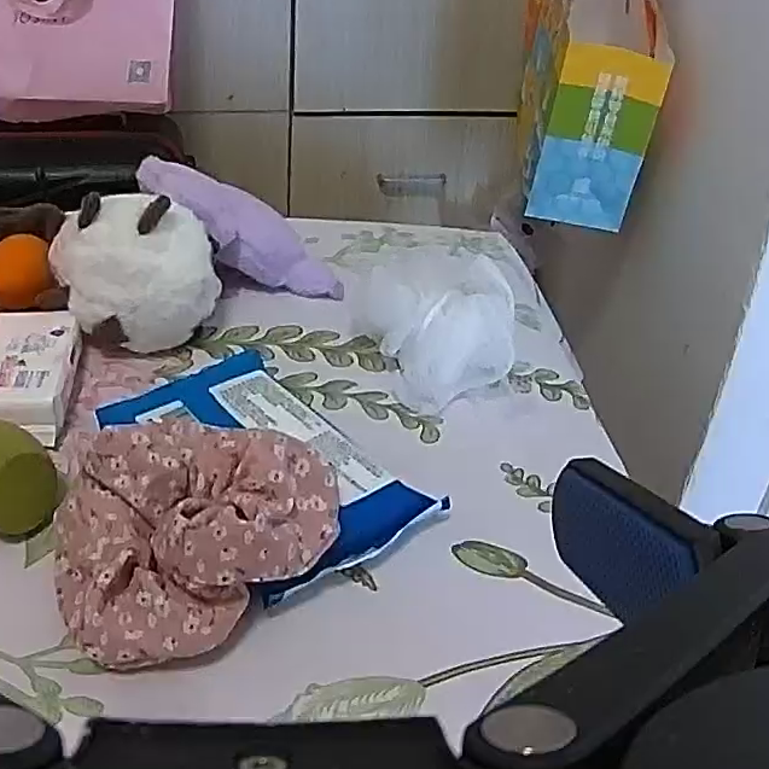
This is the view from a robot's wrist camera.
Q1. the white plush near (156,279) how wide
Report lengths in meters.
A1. 0.072 meters.

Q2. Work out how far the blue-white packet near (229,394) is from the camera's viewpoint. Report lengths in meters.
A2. 0.389 meters.

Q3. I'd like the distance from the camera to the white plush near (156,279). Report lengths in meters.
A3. 0.419 meters.

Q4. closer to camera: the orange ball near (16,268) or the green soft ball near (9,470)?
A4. The green soft ball.

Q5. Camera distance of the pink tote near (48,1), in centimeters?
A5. 102.1 centimeters.

